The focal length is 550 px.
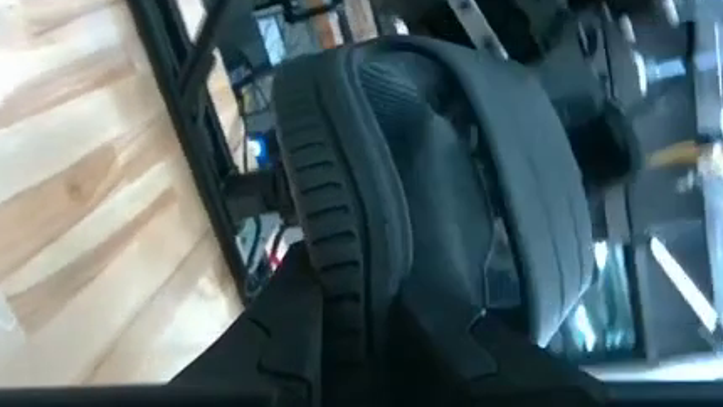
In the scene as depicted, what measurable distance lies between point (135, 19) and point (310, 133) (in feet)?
1.677

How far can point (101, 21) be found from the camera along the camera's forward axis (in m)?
0.474

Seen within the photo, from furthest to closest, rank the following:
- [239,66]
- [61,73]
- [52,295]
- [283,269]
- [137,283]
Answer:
[239,66] > [137,283] > [61,73] > [52,295] > [283,269]

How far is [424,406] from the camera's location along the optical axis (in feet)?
0.247

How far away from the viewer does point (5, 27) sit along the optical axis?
1.184 feet

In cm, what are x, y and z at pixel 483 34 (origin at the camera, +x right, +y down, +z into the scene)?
(5.1, -7.2, 23.5)

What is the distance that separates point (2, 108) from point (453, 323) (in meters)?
0.384

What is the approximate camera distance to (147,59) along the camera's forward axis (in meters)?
0.538

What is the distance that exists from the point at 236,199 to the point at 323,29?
3.307ft

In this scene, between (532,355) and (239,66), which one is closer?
(532,355)

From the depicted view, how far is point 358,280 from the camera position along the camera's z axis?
0.289 feet

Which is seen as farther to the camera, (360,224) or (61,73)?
(61,73)

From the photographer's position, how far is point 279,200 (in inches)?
23.83

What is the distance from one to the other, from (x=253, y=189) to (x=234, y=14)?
0.624 ft

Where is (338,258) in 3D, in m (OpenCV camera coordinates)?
(-0.004, 0.009, 0.090)

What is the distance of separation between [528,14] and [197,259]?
0.434m

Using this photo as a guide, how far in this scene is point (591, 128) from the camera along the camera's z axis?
0.240 m

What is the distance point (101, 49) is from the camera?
46.7 centimetres

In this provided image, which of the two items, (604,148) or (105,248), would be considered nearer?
(604,148)

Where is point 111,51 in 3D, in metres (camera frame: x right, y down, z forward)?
(-0.232, -0.141, 0.481)

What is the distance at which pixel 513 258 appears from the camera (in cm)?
12.1

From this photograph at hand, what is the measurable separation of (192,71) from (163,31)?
5.3 cm

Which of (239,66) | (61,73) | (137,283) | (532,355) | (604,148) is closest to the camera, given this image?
(532,355)
